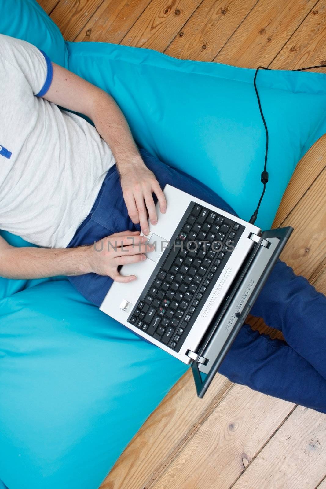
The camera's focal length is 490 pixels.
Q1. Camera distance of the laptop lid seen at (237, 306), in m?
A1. 0.974 m

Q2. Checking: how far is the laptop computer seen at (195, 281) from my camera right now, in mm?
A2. 1000 mm

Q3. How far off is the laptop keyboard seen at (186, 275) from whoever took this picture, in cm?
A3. 100.6 cm

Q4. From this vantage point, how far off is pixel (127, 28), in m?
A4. 1.428 m

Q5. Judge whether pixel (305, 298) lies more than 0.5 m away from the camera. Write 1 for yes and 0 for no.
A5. 1

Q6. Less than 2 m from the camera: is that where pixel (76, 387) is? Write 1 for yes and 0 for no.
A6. 1

